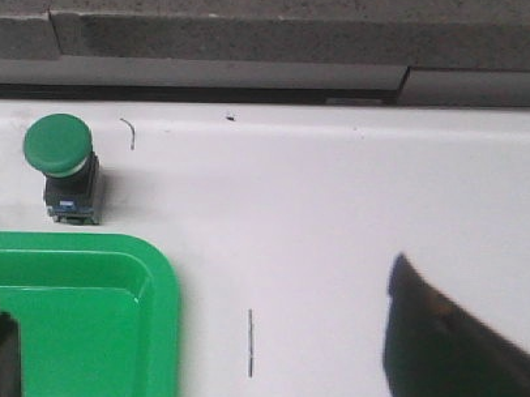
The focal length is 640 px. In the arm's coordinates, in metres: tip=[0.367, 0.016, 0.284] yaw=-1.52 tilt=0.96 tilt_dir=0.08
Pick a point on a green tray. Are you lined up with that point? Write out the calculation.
Green tray: pixel (93, 297)
Going straight down, the gripper lands: below the picture
Gap right in the picture ≈ -0.073 m
Gap up in the picture ≈ 0.110 m
Picture right, in the arm's axes = (cos(yaw), sin(yaw)) = (cos(-1.52), sin(-1.52)) = (0.051, -0.999)
Picture up, in the arm's axes = (-sin(yaw), cos(yaw)) = (0.999, 0.051)
Move = gap right × picture right + gap up × picture up = -0.073 × (0.051, -0.999) + 0.110 × (0.999, 0.051) = (0.106, 0.079) m
New position = tip + move = (0.367, 0.016) + (0.106, 0.079) = (0.473, 0.095) m
Distance to move = √(0.106² + 0.079²) = 0.132 m
Lined up (within 0.02 m)? 0.132 ≥ 0.02, so no
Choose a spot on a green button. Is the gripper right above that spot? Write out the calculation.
Green button: pixel (59, 140)
Going straight down, the gripper lands: below the picture
Gap right in the picture ≈ -0.082 m
Gap up in the picture ≈ 0.169 m
Picture right, in the arm's axes = (cos(yaw), sin(yaw)) = (cos(-1.52), sin(-1.52)) = (0.051, -0.999)
Picture up, in the arm's axes = (-sin(yaw), cos(yaw)) = (0.999, 0.051)
Move = gap right × picture right + gap up × picture up = -0.082 × (0.051, -0.999) + 0.169 × (0.999, 0.051) = (0.165, 0.091) m
New position = tip + move = (0.367, 0.016) + (0.165, 0.091) = (0.532, 0.107) m
Distance to move = √(0.165² + 0.091²) = 0.188 m
Lined up (within 0.02 m)? 0.188 ≥ 0.02, so no
